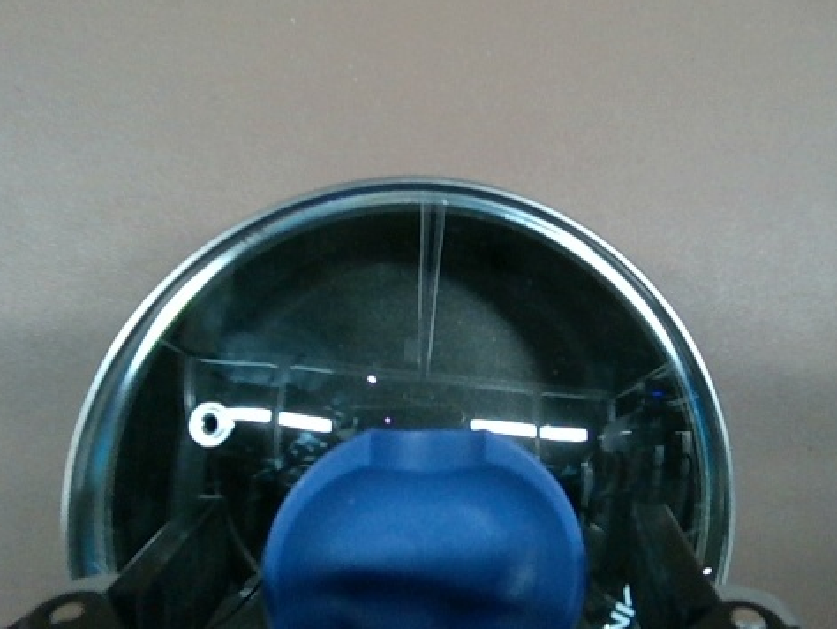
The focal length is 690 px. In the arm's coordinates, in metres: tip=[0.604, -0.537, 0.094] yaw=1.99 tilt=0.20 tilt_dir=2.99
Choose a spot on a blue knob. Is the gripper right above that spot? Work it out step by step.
Blue knob: at (426, 552)
Spot straight below the gripper: (430, 542)
Offset right in the picture ≈ -0.002 m
Offset up in the picture ≈ 0.008 m
Picture right, in the arm's axes = (cos(yaw), sin(yaw)) = (cos(1.99), sin(1.99)) = (-0.407, 0.913)
Picture up, in the arm's axes = (-sin(yaw), cos(yaw)) = (-0.913, -0.407)
Move = offset right × picture right + offset up × picture up = -0.002 × (-0.407, 0.913) + 0.008 × (-0.913, -0.407) = (-0.006, -0.005) m
New position = tip + move = (0.604, -0.537) + (-0.006, -0.005) = (0.598, -0.542) m
Length of the move = √((-0.006)² + (-0.005)²) = 0.008 m
Lined up (within 0.02 m)? 0.008 < 0.02, so yes
